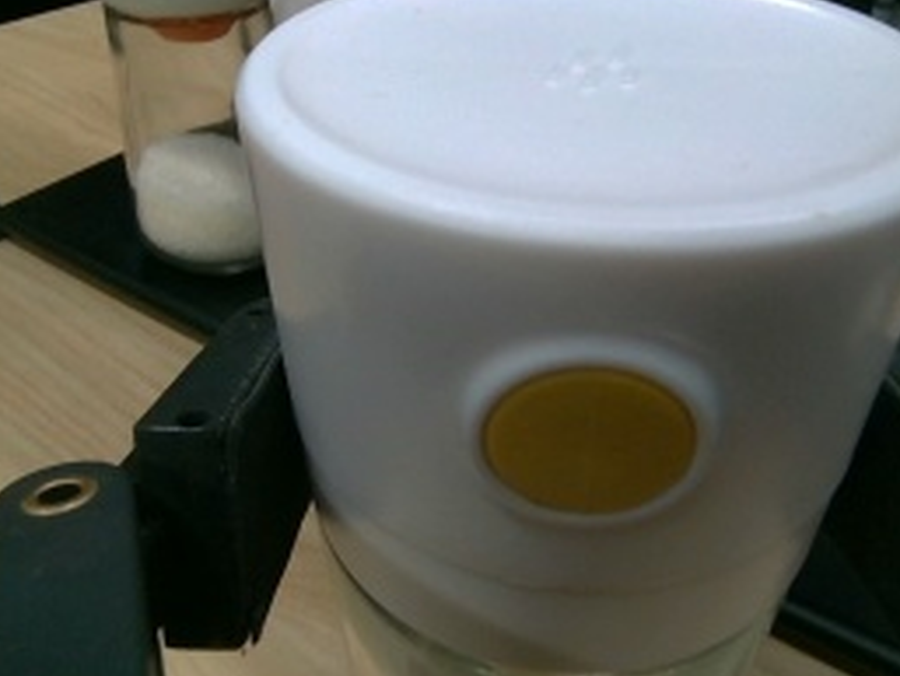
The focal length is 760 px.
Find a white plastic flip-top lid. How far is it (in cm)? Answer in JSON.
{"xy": [583, 96], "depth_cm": 5.2}
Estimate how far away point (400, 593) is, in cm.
6.4
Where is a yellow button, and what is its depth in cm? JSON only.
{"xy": [593, 432], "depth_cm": 4.6}
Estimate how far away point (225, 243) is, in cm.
28.1
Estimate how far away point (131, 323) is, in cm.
28.3
